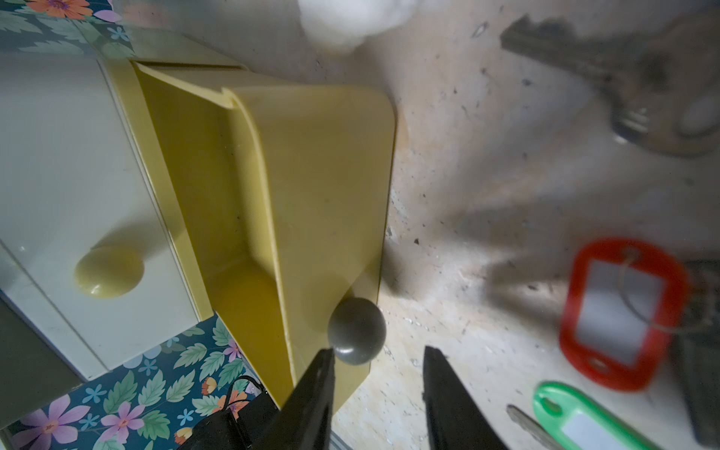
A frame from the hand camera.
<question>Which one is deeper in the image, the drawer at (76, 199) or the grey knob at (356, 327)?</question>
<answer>The drawer</answer>
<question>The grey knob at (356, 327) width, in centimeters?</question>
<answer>2.7 centimeters</answer>
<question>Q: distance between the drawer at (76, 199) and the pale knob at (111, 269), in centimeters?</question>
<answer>3.9 centimeters</answer>
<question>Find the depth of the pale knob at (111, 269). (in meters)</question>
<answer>0.143 meters</answer>
